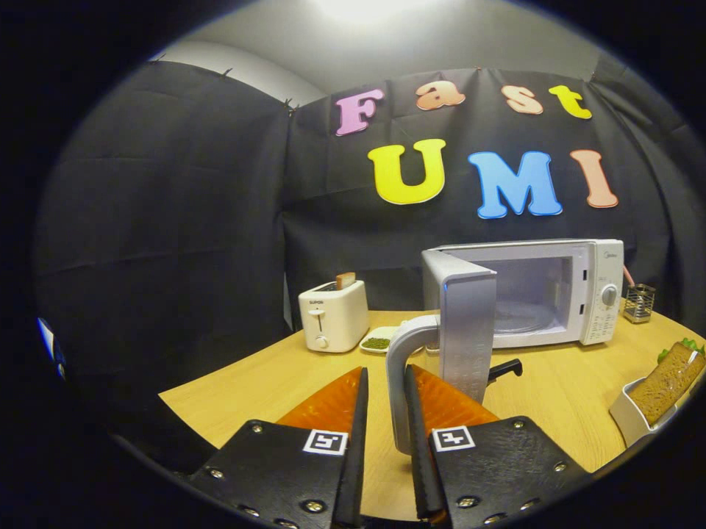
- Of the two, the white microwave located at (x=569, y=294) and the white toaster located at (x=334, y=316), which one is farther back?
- It's the white toaster.
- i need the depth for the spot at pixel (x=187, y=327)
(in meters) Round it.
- The spot at pixel (x=187, y=327) sits about 0.68 m away.
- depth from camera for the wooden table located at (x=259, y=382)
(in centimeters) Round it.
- Approximately 40 cm.
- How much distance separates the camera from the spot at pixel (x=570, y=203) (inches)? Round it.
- The spot at pixel (x=570, y=203) sits about 23 in away.
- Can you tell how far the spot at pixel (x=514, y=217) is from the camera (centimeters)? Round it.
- I'd say 69 cm.
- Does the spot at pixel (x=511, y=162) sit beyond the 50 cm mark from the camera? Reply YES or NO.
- YES
